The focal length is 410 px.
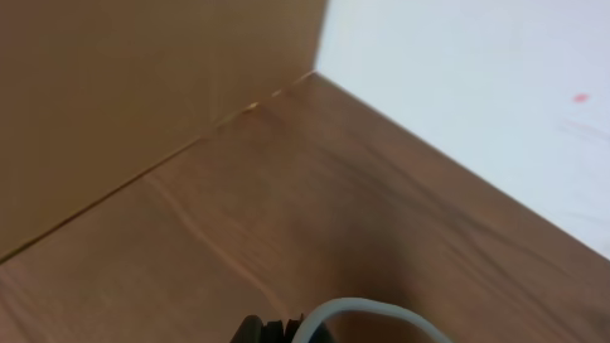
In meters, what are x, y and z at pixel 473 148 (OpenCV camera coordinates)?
(0.236, -0.032, 0.591)

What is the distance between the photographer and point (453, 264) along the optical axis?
0.502 metres

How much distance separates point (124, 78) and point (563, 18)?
45.7 centimetres

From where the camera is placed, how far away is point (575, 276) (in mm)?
519

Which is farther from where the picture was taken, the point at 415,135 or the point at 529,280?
the point at 415,135

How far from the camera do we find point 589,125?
1.573ft

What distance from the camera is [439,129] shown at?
24.04 inches

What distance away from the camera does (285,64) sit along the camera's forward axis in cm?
63.1

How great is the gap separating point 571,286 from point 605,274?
0.199 feet

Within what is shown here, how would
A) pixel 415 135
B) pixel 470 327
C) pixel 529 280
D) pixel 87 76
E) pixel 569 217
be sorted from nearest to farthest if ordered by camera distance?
1. pixel 87 76
2. pixel 470 327
3. pixel 529 280
4. pixel 569 217
5. pixel 415 135

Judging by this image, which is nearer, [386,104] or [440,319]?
[440,319]

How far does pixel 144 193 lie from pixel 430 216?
1.205 feet

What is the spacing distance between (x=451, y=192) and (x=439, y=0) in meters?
0.249

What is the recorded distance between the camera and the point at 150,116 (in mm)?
469

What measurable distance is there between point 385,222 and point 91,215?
357mm

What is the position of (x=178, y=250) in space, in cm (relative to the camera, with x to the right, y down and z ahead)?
(-14.4, 8.9, 45.2)

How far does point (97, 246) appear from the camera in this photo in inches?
17.23

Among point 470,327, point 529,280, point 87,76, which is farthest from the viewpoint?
point 529,280

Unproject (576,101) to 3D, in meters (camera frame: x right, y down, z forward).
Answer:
(0.303, -0.078, 0.474)

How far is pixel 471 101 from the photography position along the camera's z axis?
0.556 meters

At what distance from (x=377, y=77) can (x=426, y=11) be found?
0.126 meters

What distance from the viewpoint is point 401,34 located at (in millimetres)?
574
